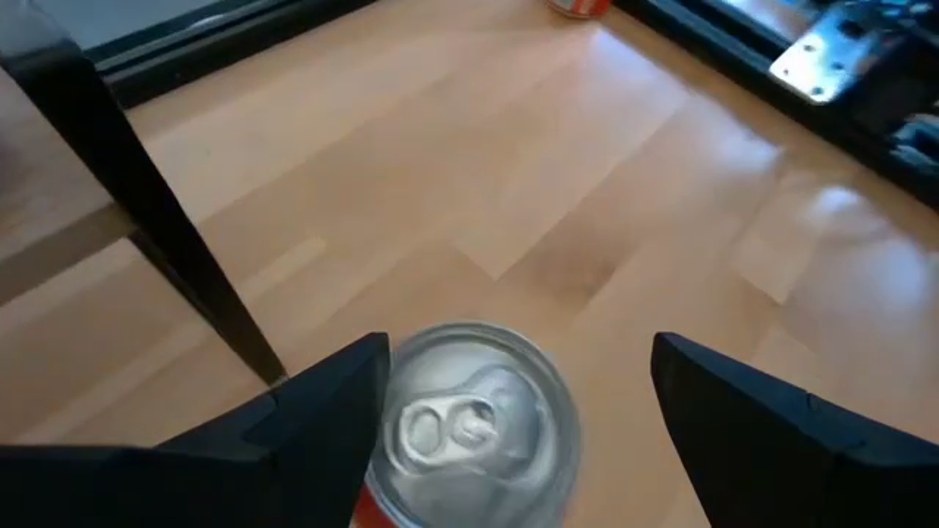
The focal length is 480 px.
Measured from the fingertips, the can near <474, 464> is 0.027 metres away.
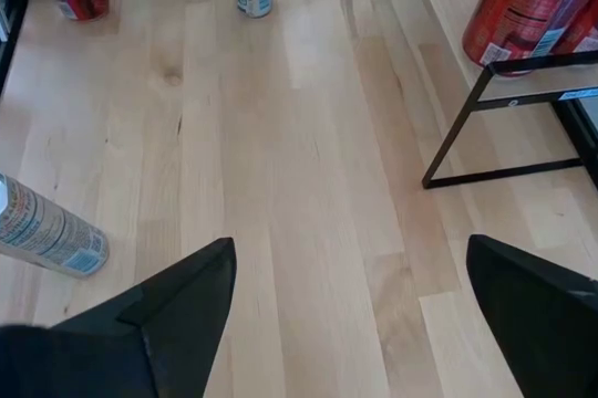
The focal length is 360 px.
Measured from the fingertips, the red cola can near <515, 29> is 0.234 metres away.
